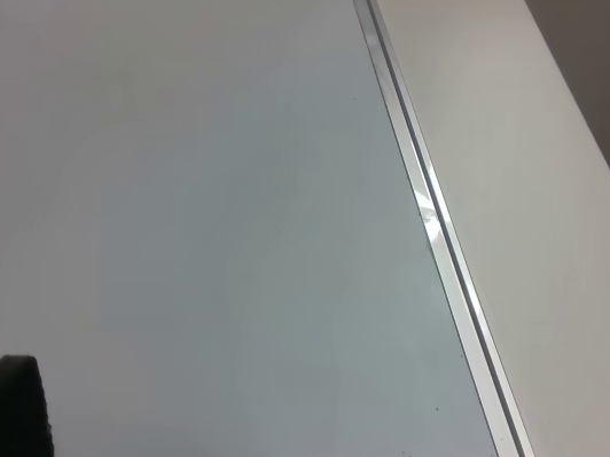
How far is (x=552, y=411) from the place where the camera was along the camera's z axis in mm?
365

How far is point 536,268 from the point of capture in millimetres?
419

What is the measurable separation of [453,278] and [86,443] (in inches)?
8.84

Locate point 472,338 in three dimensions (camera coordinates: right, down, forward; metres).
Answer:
(0.096, 0.063, 0.393)

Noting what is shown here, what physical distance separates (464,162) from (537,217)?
2.43 inches

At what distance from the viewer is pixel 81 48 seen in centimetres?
53.9

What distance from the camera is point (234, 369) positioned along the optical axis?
1.245ft

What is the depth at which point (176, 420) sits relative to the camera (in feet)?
1.189

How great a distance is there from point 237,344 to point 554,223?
21.4cm

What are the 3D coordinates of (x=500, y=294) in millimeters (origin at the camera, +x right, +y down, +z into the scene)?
(116, 40, 408)

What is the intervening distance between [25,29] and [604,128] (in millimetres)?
865

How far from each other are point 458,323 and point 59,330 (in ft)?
0.746

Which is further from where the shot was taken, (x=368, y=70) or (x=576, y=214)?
(x=368, y=70)

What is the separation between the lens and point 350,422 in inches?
14.27

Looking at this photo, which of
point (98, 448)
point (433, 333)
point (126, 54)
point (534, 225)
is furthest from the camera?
point (126, 54)

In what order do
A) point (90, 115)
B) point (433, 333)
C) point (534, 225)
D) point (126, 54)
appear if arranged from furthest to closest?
point (126, 54), point (90, 115), point (534, 225), point (433, 333)

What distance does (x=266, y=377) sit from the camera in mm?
377

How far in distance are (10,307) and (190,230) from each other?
111 millimetres

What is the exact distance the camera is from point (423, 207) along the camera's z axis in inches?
17.63

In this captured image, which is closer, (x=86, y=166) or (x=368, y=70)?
(x=86, y=166)

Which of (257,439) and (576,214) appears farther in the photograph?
(576,214)

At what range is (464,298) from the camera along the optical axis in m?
0.408

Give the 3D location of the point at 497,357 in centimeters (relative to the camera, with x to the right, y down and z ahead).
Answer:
(10.8, 7.3, 38.6)
